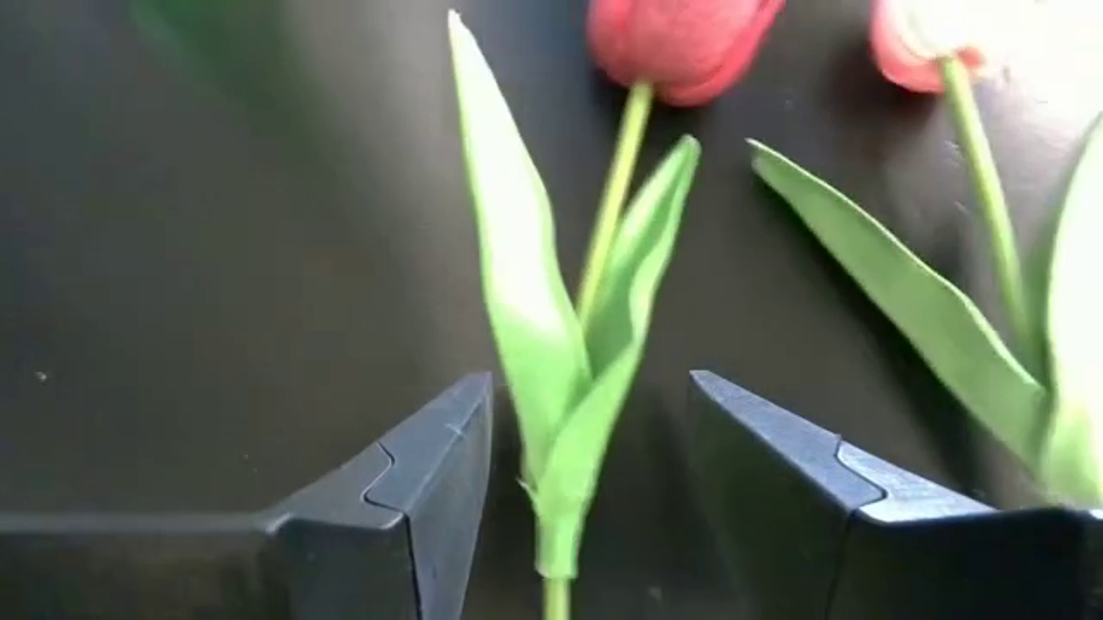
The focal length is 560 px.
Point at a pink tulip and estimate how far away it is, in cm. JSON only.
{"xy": [679, 43], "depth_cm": 11.9}
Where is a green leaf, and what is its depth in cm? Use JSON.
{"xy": [933, 312], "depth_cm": 11.5}
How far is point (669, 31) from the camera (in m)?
0.118
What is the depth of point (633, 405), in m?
0.126
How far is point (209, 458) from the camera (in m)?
0.126
